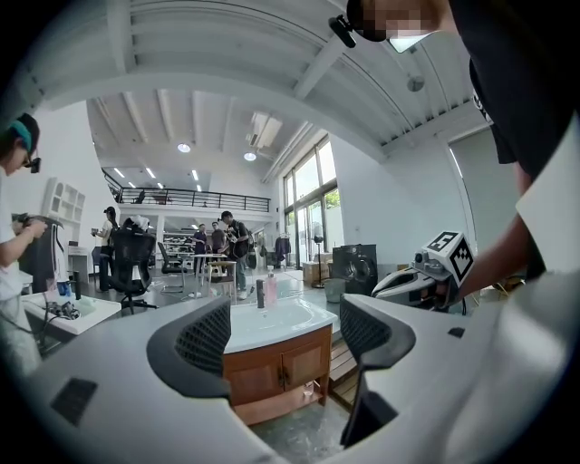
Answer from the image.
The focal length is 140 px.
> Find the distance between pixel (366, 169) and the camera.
263 cm
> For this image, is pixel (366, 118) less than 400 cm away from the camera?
yes
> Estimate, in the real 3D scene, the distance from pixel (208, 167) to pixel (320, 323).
784 cm
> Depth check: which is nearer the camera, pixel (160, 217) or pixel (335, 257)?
pixel (335, 257)
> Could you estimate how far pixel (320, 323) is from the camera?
60 cm
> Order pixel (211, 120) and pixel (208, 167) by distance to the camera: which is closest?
pixel (211, 120)
